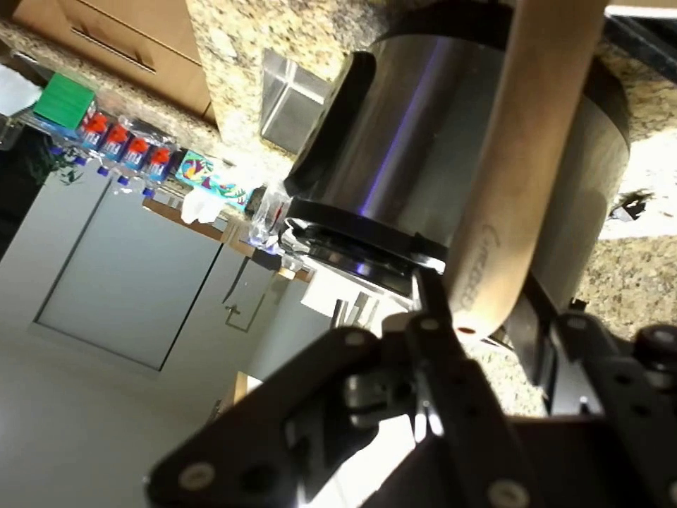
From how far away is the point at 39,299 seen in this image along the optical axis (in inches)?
193.32

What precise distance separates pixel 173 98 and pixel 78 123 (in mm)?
307

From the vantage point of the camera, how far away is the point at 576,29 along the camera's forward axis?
0.131 m

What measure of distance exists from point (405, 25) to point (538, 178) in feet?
0.932

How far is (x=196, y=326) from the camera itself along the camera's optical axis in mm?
5082

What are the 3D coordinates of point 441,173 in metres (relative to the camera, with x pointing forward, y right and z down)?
(0.325, 0.066, -0.051)

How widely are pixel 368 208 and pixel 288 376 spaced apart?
0.231m

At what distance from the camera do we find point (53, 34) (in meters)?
1.285

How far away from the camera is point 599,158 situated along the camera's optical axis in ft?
1.127

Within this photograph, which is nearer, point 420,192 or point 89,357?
point 420,192

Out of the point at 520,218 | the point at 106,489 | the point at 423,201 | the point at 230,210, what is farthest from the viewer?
the point at 106,489

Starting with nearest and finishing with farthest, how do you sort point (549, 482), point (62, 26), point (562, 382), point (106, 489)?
point (549, 482)
point (562, 382)
point (62, 26)
point (106, 489)

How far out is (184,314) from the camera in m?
5.106

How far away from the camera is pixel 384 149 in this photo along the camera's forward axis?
1.117 feet

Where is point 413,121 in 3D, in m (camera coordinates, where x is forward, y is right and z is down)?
(0.337, 0.050, -0.087)

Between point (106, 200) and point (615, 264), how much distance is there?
4984 mm

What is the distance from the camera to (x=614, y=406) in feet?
0.285

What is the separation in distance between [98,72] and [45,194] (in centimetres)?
409.8

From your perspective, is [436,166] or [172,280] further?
[172,280]

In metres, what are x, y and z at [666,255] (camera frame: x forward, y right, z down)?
(0.557, 0.372, 0.001)

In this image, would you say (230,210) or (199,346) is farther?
(199,346)

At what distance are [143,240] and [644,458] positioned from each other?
5283mm

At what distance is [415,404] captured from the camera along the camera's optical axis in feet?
0.380
